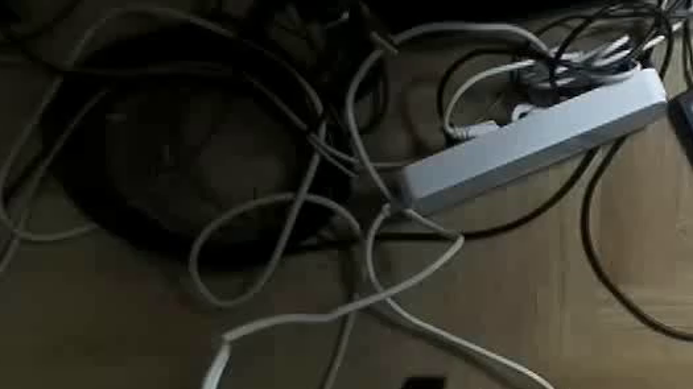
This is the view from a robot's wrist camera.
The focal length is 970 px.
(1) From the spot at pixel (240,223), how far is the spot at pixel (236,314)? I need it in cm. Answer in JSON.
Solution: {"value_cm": 11.8}
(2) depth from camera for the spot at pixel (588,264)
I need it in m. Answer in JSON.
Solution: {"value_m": 1.207}
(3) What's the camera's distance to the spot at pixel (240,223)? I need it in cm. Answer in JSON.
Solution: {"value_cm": 127.7}
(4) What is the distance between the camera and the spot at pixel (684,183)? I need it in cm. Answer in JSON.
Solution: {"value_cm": 118.6}
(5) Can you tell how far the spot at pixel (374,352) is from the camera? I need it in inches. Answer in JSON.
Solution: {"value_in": 49.3}
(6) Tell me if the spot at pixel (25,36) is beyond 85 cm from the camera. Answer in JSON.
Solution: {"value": true}
